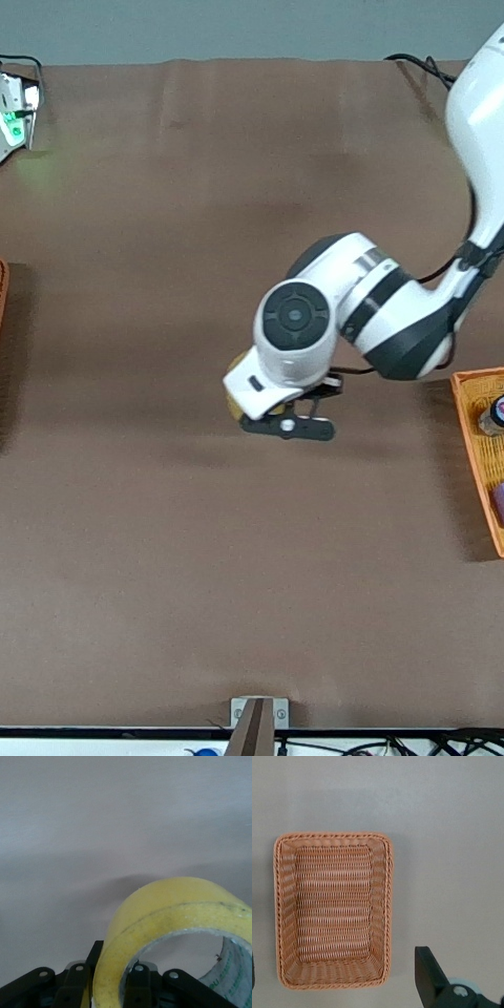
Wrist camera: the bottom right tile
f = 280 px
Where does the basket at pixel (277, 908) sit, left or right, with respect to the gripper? Left.
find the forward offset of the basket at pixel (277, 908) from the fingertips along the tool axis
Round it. That'd be 16in.
